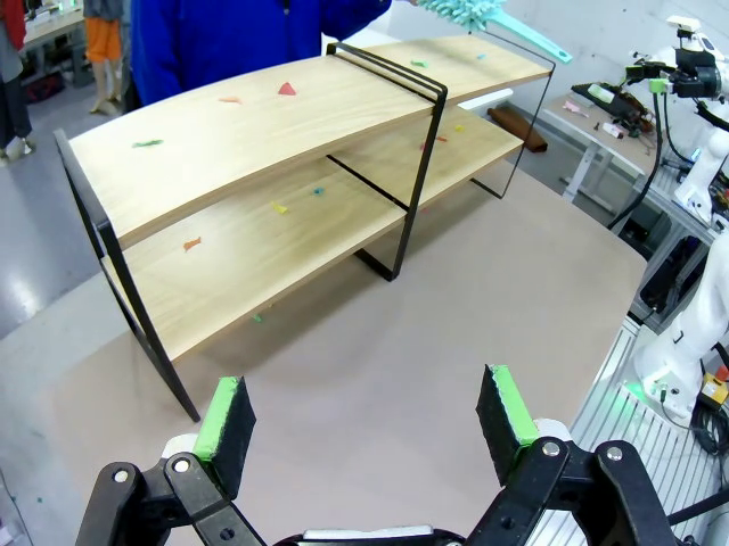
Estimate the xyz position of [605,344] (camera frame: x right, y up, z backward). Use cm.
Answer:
(46.8, -12.6, -70.1)

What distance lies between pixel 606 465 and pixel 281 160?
0.35 metres

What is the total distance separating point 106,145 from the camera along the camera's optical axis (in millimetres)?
355

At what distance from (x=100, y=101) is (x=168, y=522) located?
11.169 feet

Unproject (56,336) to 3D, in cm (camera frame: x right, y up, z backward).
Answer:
(-130.1, -24.2, -139.2)

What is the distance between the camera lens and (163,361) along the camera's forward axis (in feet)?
1.28

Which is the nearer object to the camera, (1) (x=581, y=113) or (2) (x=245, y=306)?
(2) (x=245, y=306)

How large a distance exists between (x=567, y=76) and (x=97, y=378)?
3510 mm

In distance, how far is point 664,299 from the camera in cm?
174.9

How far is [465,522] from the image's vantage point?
0.47 m

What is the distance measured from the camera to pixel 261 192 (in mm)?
600

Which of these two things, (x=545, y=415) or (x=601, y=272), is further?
(x=601, y=272)

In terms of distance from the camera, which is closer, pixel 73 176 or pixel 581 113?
pixel 73 176

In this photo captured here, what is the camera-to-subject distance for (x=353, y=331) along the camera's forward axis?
65.3 centimetres

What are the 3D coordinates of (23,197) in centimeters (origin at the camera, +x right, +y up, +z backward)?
(-214.7, 51.5, -192.7)

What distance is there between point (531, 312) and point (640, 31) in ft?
9.64

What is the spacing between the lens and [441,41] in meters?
0.68

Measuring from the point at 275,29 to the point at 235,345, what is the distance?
2.052ft

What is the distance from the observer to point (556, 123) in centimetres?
292.7

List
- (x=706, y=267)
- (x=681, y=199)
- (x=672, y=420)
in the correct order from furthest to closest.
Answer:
(x=681, y=199) → (x=672, y=420) → (x=706, y=267)

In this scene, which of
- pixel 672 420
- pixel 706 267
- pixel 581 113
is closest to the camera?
pixel 706 267

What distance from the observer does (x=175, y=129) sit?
0.38m

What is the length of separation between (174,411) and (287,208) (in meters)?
0.34
